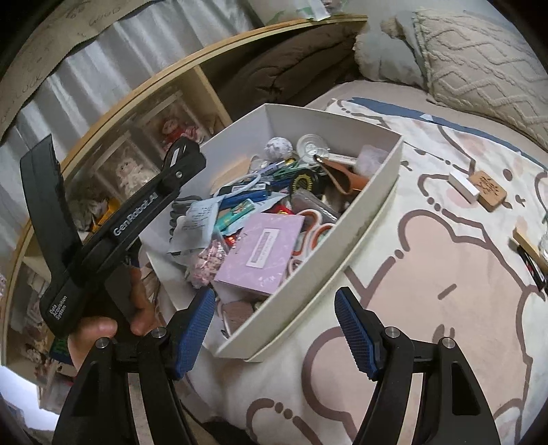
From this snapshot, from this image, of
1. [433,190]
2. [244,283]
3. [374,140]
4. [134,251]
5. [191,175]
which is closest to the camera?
[191,175]

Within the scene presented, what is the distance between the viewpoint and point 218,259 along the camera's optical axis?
0.223 meters

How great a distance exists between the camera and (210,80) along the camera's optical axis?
586 mm

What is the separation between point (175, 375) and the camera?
0.196 feet

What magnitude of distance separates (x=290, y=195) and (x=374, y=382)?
242mm

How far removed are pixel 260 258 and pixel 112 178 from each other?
53.5 centimetres

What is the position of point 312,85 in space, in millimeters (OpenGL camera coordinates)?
(116, 482, -548)

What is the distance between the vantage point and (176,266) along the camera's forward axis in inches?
10.38

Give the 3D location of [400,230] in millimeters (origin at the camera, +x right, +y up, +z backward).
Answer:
(172, 7, -257)

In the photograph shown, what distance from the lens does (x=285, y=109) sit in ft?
1.043

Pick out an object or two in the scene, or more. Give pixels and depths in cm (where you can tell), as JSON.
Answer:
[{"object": "bed", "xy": [428, 260], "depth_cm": 21.5}, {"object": "printed paper slip", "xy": [199, 219], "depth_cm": 26.3}, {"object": "carved wooden tag", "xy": [488, 190]}, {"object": "lilac card packet", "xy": [262, 252], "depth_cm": 20.2}, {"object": "brown leather strap", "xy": [343, 180], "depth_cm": 22.2}, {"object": "white block", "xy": [464, 183]}]

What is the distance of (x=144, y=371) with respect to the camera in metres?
0.052

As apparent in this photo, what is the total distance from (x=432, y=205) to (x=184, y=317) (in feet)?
1.107

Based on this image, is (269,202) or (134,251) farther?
(134,251)

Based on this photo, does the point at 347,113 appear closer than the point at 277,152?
No

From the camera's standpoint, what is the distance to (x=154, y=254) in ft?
0.750

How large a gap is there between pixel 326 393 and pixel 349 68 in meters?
0.947

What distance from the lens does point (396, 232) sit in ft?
0.845
